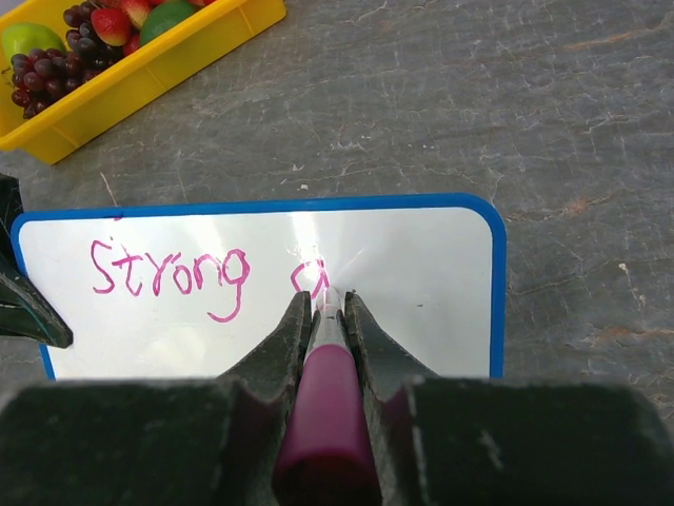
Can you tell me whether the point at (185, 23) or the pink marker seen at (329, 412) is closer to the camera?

the pink marker seen at (329, 412)

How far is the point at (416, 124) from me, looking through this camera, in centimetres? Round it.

around 39 cm

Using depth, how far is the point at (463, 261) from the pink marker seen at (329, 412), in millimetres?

around 131 mm

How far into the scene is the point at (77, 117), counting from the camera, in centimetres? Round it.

around 46 cm

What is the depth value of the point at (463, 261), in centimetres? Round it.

around 19 cm

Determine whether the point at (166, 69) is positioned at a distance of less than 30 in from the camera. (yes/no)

yes

